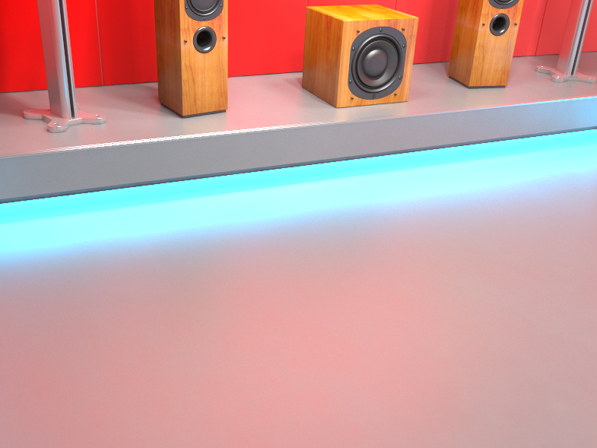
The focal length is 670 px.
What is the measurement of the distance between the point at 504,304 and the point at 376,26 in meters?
1.34

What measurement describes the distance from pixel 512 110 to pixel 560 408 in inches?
69.8

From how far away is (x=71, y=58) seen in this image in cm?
246

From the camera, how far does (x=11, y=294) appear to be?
75.8 inches

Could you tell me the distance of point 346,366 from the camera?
1718mm

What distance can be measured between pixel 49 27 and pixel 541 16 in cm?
278

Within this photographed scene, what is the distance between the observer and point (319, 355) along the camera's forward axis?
175cm

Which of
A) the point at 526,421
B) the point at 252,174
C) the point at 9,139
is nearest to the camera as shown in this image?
the point at 526,421

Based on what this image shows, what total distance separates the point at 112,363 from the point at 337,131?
143 centimetres

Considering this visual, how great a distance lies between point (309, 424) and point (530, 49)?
317cm

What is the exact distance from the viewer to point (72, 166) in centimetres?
233

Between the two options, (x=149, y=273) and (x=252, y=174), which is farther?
(x=252, y=174)

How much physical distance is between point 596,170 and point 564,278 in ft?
3.59

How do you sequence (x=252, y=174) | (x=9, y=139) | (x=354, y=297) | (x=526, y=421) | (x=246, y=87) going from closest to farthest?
(x=526, y=421), (x=354, y=297), (x=9, y=139), (x=252, y=174), (x=246, y=87)

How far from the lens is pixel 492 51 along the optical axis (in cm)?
323

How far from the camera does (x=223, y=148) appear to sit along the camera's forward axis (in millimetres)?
2546

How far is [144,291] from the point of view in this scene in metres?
1.98

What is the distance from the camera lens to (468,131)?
3.02 metres

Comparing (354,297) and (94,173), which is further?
(94,173)

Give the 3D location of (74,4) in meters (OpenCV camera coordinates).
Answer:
(-0.95, -0.93, 2.85)

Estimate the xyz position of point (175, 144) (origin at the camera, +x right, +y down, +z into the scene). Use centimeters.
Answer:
(-45, -29, 246)

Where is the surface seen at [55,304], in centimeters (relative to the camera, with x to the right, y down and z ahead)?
(-69, 23, 189)
